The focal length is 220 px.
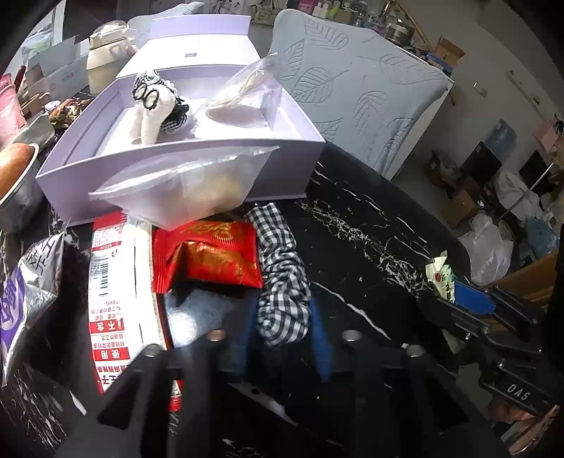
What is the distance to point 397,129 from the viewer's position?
0.386 metres

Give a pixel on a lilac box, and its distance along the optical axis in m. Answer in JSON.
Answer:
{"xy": [289, 165], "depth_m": 0.151}

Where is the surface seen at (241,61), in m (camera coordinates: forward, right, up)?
(0.238, -0.059, 0.264)

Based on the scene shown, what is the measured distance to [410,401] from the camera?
0.148 ft

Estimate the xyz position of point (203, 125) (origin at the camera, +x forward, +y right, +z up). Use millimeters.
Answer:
(216, -91, 132)

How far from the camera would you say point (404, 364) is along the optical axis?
60 mm

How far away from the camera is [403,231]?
197 millimetres

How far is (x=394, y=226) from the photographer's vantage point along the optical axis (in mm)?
199

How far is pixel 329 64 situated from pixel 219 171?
19.46 inches

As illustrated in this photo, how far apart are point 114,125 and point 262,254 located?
0.270 metres

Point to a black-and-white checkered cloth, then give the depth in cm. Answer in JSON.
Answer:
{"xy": [278, 267], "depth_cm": 11.9}

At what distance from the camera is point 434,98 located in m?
0.303

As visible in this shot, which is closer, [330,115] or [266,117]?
[266,117]

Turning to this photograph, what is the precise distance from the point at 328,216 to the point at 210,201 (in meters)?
0.107

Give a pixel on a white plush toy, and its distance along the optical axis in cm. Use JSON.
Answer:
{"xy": [152, 112], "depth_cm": 14.8}

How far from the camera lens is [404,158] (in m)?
1.287

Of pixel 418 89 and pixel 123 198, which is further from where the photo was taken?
pixel 418 89

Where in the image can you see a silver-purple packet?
(28,288)

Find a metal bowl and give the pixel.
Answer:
[23,193]

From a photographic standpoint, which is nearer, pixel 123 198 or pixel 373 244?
pixel 123 198

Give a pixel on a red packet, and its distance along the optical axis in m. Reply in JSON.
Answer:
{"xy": [211, 257], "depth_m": 0.108}

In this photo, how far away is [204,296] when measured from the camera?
124 mm

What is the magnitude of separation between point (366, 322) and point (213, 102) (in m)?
0.269
